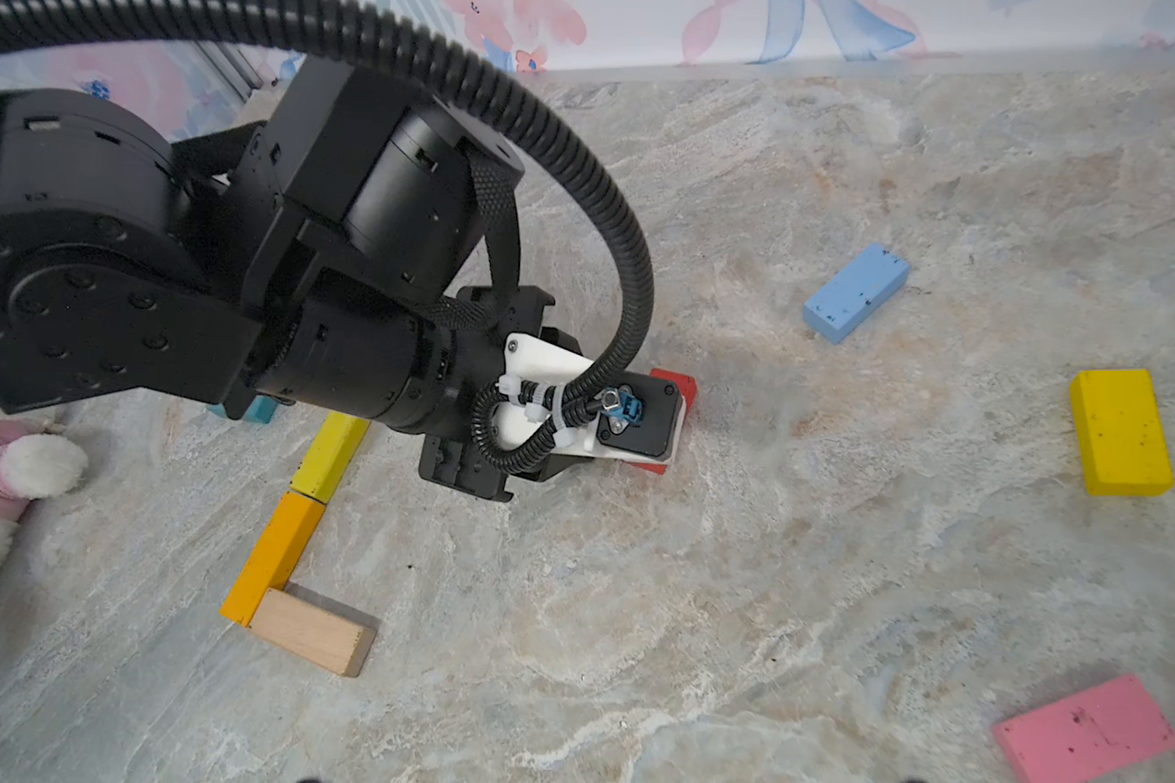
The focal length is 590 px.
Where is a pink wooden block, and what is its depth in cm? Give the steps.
Pixel: (1100, 731)
Opposite edges: (1010, 763), (1159, 708)
Apparent size = sqrt((1159 - 1010)^2 + (763 - 708)^2) = 159 px
True size: about 6.5 cm
Depth = focal length * true size / apparent size = 590 * 6.5 / 159 = 24.1 cm
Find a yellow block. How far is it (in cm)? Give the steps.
Pixel: (1118, 421)
Opposite edges: (1110, 370), (1132, 494)
Apparent size = sqrt((1132 - 1110)^2 + (494 - 370)^2) = 126 px
True size: about 6.4 cm
Depth = focal length * true size / apparent size = 590 * 6.4 / 126 = 30.0 cm
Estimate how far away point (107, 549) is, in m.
0.479
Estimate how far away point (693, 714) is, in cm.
31.3
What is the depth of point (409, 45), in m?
0.114
